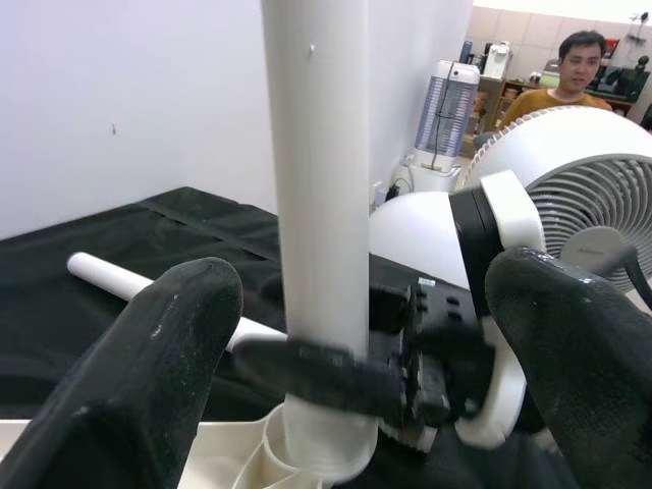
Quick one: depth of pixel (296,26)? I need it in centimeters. around 14.0 centimetres
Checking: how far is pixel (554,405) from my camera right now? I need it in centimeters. around 7.6 centimetres
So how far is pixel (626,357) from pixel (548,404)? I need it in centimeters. around 2.0 centimetres
